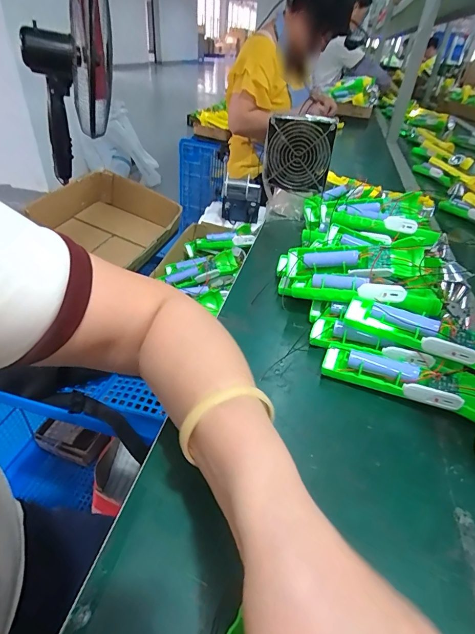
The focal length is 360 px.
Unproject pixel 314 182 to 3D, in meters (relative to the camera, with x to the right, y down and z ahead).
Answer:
(0.150, -0.263, 0.706)

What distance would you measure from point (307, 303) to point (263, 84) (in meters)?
1.229

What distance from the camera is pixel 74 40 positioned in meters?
1.048

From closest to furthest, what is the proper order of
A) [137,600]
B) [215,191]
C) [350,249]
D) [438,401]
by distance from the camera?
[137,600]
[438,401]
[350,249]
[215,191]

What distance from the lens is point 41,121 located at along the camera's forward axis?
1149mm

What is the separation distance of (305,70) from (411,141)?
0.550 metres

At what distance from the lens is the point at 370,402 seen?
0.365m

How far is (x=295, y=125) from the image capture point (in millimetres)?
661

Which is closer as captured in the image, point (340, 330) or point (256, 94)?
point (340, 330)

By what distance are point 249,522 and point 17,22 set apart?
55.48 inches

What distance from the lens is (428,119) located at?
201.6 cm

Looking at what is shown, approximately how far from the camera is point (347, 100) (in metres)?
1.795

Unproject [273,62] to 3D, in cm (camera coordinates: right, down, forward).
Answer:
(13.2, -93.0, 131.8)

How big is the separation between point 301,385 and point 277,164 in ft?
1.612

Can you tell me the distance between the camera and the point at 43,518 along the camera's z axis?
402 millimetres

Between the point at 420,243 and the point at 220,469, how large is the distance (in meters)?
0.380

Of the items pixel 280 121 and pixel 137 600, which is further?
pixel 280 121

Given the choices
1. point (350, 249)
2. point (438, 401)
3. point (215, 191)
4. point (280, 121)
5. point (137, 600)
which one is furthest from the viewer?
point (215, 191)

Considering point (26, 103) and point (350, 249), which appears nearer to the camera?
point (350, 249)

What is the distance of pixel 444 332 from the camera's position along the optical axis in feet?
1.187

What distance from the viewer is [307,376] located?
0.388m

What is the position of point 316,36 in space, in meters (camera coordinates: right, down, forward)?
(0.286, -1.014, 1.302)

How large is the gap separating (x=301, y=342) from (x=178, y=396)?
0.222 metres
